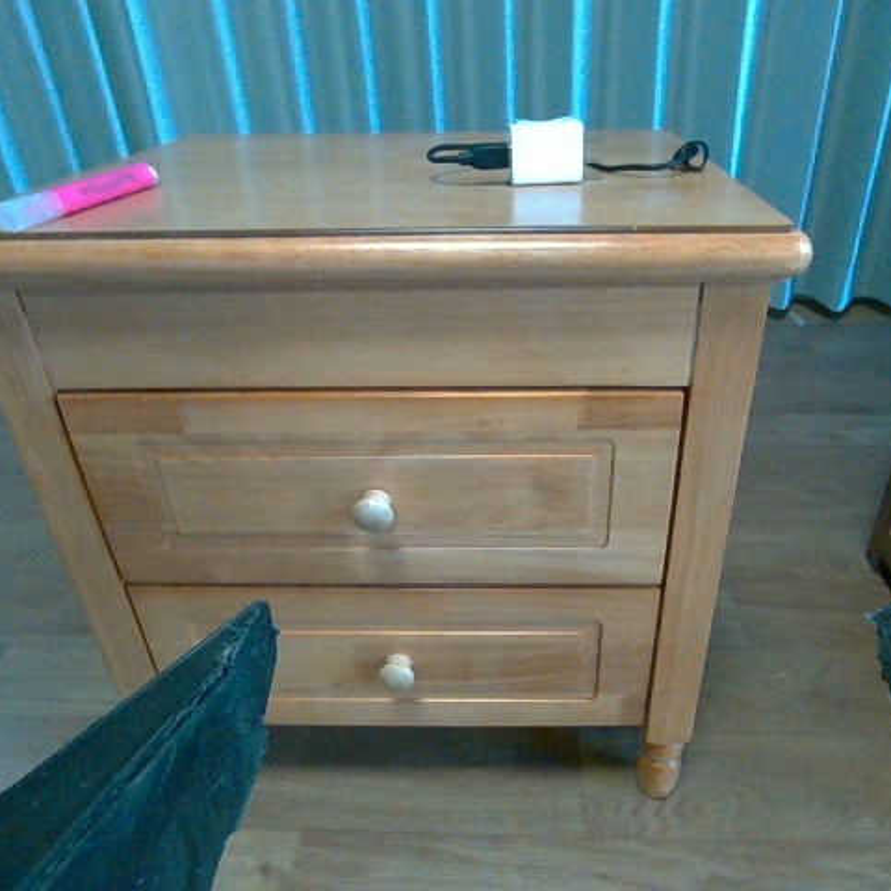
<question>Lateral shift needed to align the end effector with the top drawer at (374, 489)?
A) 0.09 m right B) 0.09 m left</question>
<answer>B</answer>
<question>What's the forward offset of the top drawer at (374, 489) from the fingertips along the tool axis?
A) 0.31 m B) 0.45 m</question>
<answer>A</answer>
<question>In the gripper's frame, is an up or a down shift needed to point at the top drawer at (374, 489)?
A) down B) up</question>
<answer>A</answer>
